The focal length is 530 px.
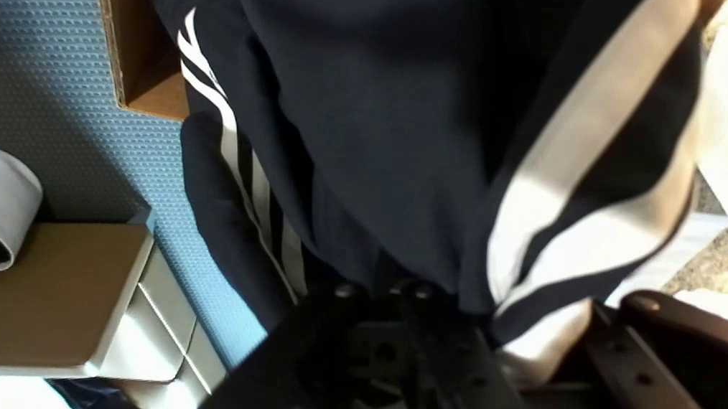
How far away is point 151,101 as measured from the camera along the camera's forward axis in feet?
1.427

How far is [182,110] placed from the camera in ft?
1.424

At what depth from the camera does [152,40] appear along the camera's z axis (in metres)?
0.462

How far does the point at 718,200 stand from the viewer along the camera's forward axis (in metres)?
0.601

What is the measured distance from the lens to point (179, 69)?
46.6 centimetres

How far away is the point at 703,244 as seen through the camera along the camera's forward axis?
657 millimetres

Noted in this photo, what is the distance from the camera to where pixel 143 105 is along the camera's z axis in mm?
431

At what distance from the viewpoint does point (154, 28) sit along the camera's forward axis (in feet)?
1.517

